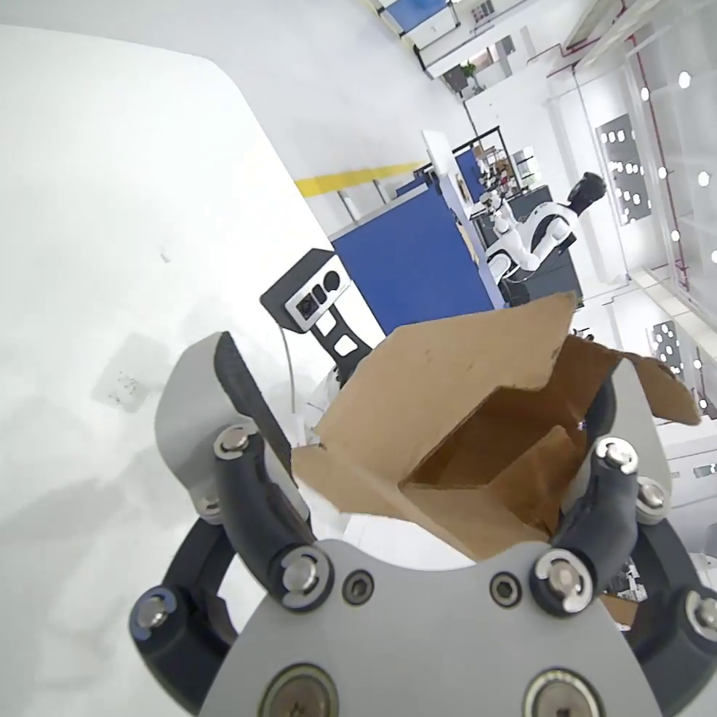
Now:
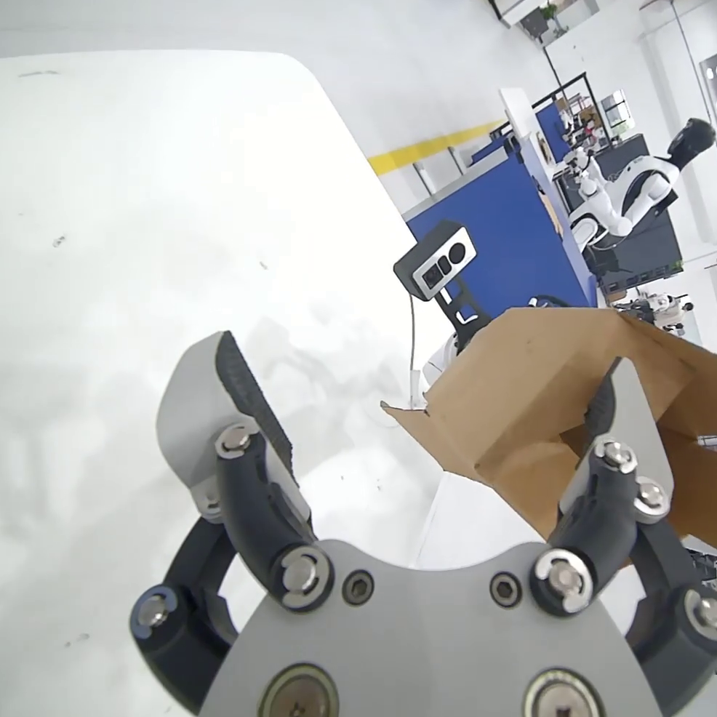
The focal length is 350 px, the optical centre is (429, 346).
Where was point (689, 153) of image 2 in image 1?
[585, 201]
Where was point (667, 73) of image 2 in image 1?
[568, 135]
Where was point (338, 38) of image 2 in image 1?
[265, 62]
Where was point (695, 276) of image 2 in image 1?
[594, 312]
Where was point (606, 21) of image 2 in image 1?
[518, 84]
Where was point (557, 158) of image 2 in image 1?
[474, 199]
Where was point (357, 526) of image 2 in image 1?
hidden
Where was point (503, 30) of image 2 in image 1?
[427, 81]
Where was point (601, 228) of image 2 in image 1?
[513, 263]
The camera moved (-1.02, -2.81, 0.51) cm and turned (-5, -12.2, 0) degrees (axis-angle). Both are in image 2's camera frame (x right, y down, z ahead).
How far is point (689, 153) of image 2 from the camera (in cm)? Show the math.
In image 1: (585, 201)
Lens distortion: too large to triangulate
Depth by eye ≈ 183.6 cm
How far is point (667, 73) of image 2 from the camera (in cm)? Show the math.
In image 1: (568, 135)
Lens distortion: too large to triangulate
Depth by eye ≈ 507.7 cm
